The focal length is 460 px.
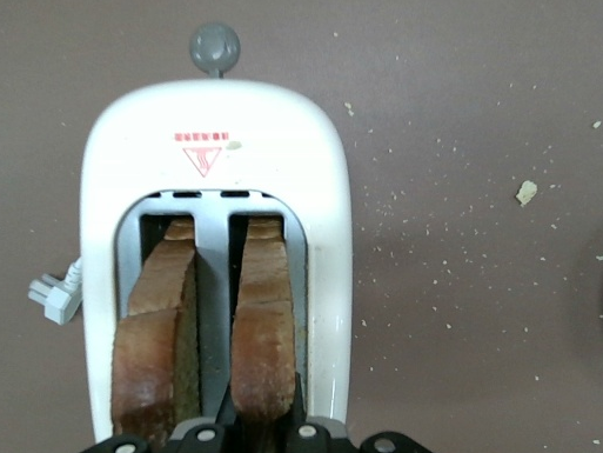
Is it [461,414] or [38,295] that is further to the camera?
[461,414]

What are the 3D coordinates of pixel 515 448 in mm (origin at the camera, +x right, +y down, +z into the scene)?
(185, 192, 393)

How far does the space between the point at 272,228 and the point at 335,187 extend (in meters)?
0.035

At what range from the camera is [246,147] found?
202 millimetres

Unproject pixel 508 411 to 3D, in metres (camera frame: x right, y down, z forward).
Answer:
(0.177, 0.158, 0.389)

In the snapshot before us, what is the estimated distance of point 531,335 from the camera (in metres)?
0.381

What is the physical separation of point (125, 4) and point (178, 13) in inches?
1.64

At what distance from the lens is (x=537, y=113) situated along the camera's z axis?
35.9cm

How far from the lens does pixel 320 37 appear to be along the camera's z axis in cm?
35.1

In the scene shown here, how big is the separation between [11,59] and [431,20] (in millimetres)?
330

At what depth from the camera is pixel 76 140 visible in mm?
360

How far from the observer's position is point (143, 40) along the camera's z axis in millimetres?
351

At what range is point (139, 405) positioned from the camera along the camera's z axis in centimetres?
14.0

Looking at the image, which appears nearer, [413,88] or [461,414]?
[413,88]

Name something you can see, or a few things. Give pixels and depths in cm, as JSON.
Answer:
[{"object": "slice", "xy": [265, 327], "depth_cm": 13.7}]

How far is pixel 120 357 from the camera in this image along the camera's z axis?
0.144 meters

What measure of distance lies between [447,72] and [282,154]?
0.698 ft

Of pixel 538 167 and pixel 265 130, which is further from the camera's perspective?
pixel 538 167
